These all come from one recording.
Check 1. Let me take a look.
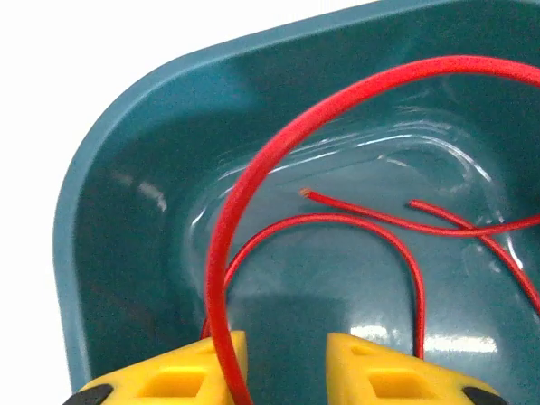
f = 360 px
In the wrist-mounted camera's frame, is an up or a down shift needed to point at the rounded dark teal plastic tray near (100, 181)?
Looks like up.
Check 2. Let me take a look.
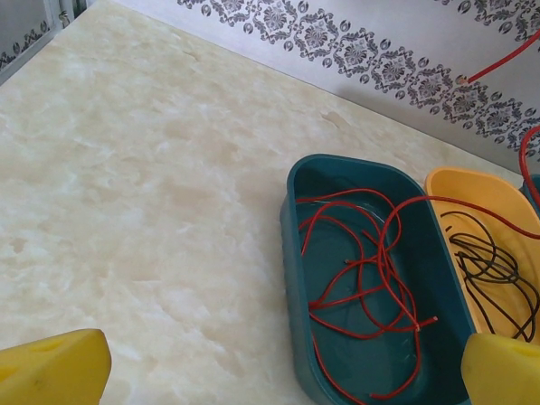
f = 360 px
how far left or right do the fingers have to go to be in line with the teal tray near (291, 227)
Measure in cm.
For the teal tray near (291, 227): 0.5 cm right.
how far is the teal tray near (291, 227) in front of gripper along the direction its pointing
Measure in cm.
Around 20.6 cm forward.
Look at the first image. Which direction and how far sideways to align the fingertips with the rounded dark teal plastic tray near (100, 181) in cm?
Close to 4.8 cm left.
